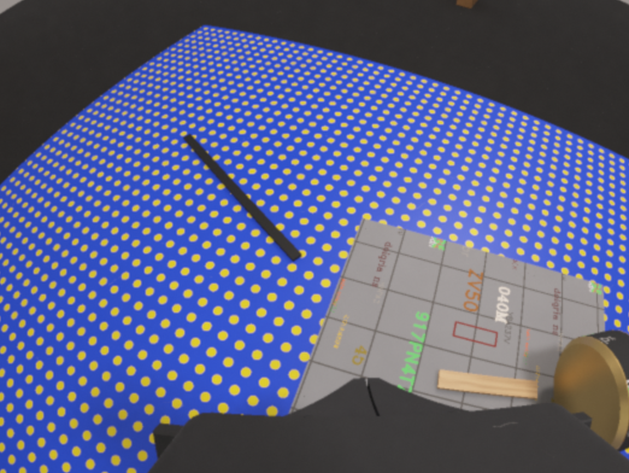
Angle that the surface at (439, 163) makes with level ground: 0 degrees
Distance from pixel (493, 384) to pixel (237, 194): 27.3cm
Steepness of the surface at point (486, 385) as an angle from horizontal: 0 degrees
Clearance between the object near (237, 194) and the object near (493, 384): 14.3cm
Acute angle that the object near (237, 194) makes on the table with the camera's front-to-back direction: 36 degrees
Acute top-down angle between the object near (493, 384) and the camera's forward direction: 76 degrees
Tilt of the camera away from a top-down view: 37 degrees
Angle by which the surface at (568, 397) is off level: 90 degrees
